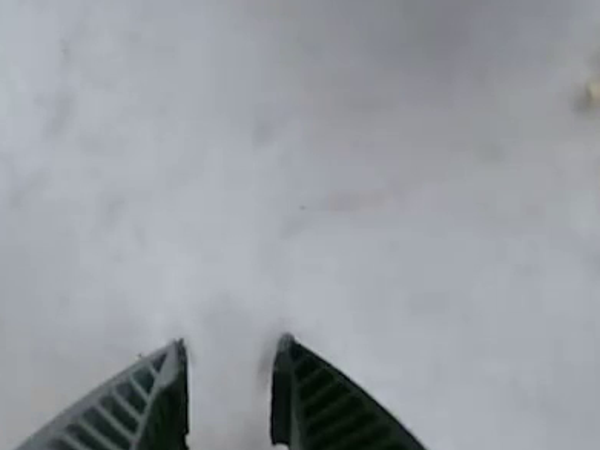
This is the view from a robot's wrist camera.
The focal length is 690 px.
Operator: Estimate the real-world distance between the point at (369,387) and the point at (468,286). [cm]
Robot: approx. 2.8 cm
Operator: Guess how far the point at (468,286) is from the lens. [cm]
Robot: approx. 13.7 cm
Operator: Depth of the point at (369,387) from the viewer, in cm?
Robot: approx. 13.8 cm
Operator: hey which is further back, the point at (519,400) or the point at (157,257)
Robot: the point at (157,257)
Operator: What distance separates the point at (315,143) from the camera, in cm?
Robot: approx. 15.0 cm
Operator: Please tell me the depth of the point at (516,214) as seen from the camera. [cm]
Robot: approx. 13.7 cm
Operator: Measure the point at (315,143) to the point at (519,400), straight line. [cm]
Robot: approx. 6.4 cm
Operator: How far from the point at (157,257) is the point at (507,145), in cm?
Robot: approx. 7.7 cm
